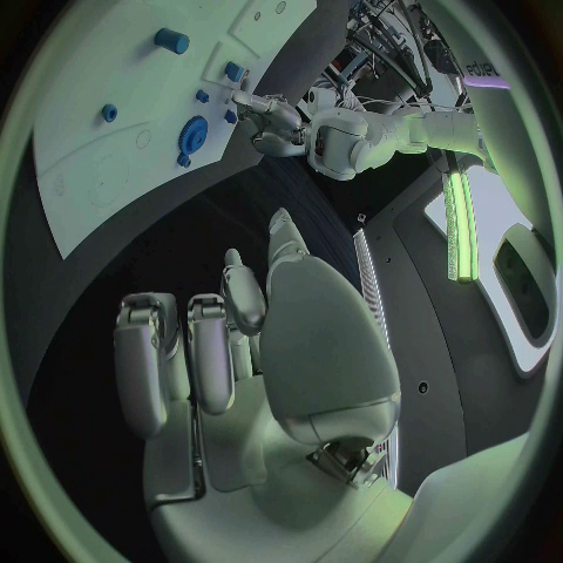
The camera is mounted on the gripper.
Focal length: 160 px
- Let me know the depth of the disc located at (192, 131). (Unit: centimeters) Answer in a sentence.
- The disc located at (192, 131) lies at roughly 19.5cm from the camera.
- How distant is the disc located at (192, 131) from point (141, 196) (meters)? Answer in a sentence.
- Point (141, 196) and the disc located at (192, 131) sit about 0.129m from each other.
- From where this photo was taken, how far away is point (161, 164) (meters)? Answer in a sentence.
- The camera is separated from point (161, 164) by 0.194m.
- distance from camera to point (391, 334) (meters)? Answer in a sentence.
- From where the picture was taken, point (391, 334) is about 1.308m away.
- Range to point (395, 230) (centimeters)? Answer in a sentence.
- In camera coordinates, point (395, 230) has a depth of 189.5cm.
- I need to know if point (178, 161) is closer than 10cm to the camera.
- no
